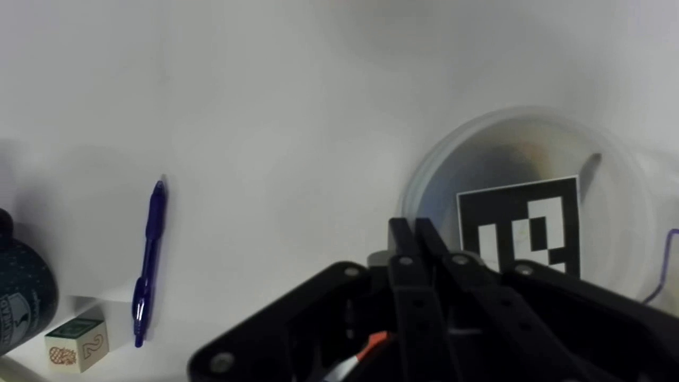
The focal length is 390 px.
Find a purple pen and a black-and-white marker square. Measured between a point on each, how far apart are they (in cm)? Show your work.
Purple pen: at (142, 300), depth ≈ 31.8 cm
Black-and-white marker square: at (520, 218), depth ≈ 19.3 cm
Gap in the image plane ≈ 26.2 cm
Depth gap = 31.8 - 19.3 = 12.5 cm
Total distance = sqrt(gap in the image plane^2 + depth gap^2) = sqrt(26.2^2 + 12.5^2) = 29.0 cm
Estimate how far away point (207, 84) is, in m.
0.280
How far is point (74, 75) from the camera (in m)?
0.297
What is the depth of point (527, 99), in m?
0.246
